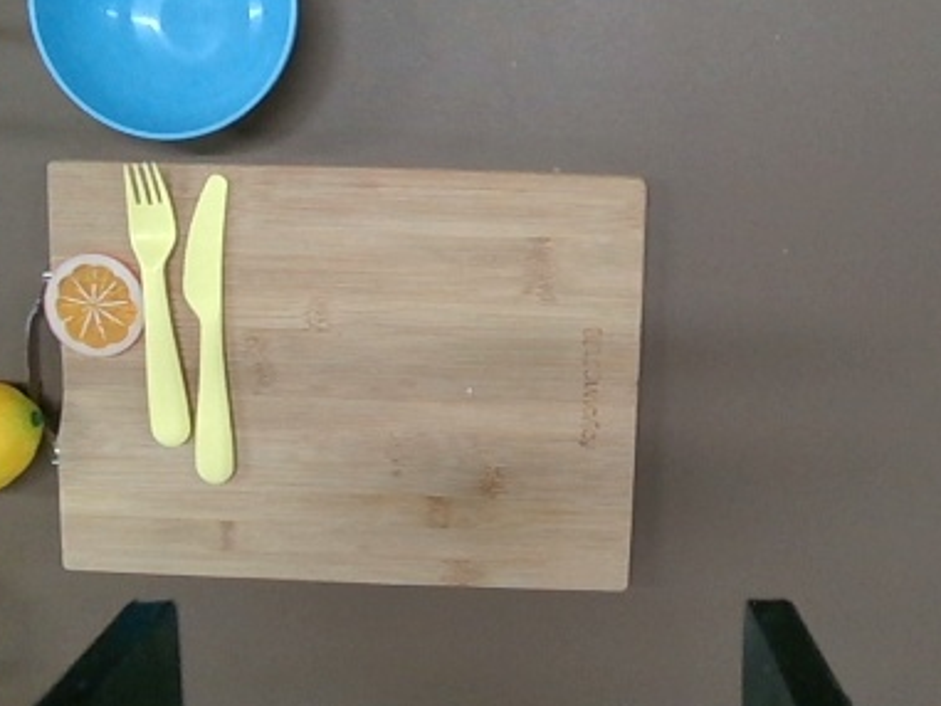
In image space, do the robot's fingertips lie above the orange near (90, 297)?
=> No
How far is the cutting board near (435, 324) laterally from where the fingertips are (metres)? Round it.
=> Left by 0.04 metres
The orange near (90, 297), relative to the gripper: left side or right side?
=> Left
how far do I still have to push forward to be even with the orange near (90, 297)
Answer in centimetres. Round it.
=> 37 centimetres
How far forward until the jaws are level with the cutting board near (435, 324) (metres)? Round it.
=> 0.37 metres
